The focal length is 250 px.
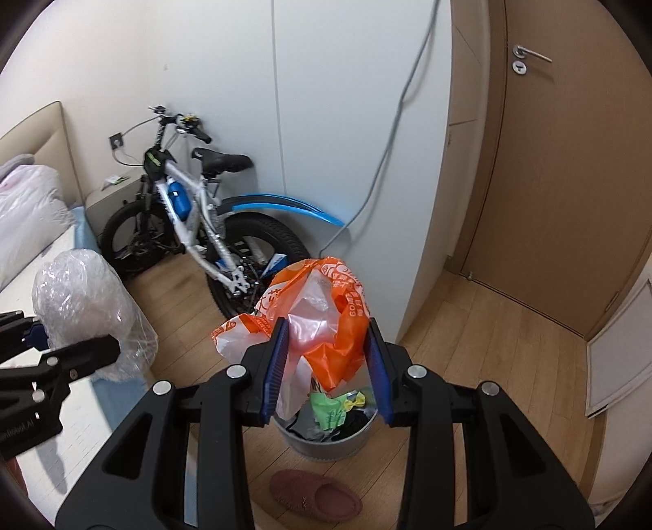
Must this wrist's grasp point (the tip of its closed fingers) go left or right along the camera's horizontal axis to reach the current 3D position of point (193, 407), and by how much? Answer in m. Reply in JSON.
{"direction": "left", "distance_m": 0.042}

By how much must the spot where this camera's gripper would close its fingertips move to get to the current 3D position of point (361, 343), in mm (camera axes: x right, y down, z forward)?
(13, -4, -31)

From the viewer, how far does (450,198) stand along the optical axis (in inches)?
21.55

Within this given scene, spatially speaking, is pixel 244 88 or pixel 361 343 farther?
pixel 244 88

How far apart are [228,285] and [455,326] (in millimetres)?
814

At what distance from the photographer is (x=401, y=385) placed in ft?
0.24

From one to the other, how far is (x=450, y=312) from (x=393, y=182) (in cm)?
67.1

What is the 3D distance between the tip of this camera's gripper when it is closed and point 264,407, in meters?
0.07

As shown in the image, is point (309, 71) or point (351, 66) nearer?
point (351, 66)

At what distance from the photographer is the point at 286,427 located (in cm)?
57.2

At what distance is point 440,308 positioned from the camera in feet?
2.99

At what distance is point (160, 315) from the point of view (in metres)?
0.90

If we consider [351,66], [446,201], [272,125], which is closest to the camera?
[351,66]

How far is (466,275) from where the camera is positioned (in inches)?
40.81

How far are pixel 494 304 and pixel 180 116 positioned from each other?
154.3cm

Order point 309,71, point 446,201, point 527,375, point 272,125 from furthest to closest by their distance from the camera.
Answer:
point 527,375 → point 272,125 → point 446,201 → point 309,71

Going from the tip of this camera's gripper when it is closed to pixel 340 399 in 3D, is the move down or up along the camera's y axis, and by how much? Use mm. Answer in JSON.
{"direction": "down", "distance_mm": 339}

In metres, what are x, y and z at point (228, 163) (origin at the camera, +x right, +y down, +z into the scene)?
(-0.266, -0.272, 0.615)

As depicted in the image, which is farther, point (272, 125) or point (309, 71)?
point (272, 125)

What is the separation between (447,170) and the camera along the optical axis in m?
0.42

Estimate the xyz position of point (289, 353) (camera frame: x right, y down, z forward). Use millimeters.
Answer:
(-17, 42, 111)

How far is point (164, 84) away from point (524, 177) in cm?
158.5

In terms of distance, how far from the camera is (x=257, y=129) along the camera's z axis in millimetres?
602

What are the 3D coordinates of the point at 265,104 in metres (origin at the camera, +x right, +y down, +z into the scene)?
(-0.151, -0.400, 0.530)

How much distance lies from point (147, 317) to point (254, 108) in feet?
3.10

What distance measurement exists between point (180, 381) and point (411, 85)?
101.4 cm

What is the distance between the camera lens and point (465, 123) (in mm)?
434
